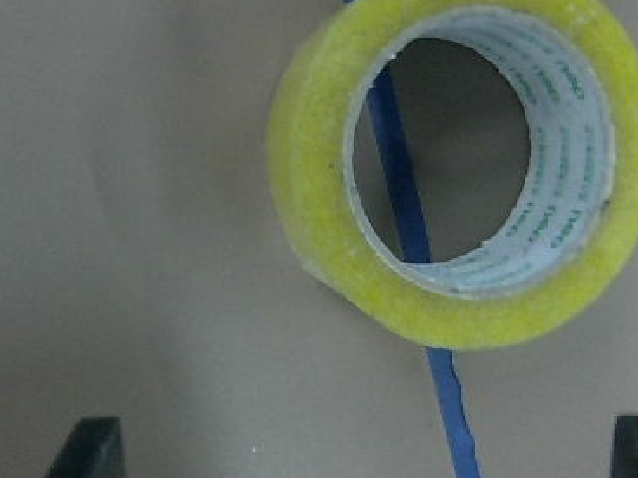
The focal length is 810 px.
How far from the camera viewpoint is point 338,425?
28.4cm

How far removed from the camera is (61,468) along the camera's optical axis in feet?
0.406

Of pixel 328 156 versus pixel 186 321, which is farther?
pixel 186 321

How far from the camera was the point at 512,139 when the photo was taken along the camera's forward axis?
282 mm

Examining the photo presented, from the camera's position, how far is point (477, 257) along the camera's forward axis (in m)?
0.273

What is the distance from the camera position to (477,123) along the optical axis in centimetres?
27.8

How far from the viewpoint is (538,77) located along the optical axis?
0.256 meters

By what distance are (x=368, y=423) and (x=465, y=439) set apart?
0.037m

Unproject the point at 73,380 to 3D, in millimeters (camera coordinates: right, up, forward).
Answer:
(-80, -46, 263)

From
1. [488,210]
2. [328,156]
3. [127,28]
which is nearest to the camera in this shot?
[328,156]

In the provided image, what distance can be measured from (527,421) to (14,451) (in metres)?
0.179

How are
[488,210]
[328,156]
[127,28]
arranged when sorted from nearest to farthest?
[328,156], [127,28], [488,210]

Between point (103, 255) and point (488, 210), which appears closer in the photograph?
point (103, 255)

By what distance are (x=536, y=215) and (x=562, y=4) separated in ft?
0.234

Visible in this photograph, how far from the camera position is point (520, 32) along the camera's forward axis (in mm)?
234

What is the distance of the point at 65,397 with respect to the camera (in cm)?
26.3

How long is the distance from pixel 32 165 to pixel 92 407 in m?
0.081

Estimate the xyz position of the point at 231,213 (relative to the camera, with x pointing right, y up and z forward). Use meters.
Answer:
(-0.029, 0.008, 0.266)

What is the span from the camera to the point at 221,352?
27.2 centimetres

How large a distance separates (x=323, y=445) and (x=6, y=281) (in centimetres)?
12.0

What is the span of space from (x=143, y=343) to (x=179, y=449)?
0.128 feet

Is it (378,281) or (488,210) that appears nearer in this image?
(378,281)

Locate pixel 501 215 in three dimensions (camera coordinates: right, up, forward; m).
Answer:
(0.064, 0.008, 0.286)
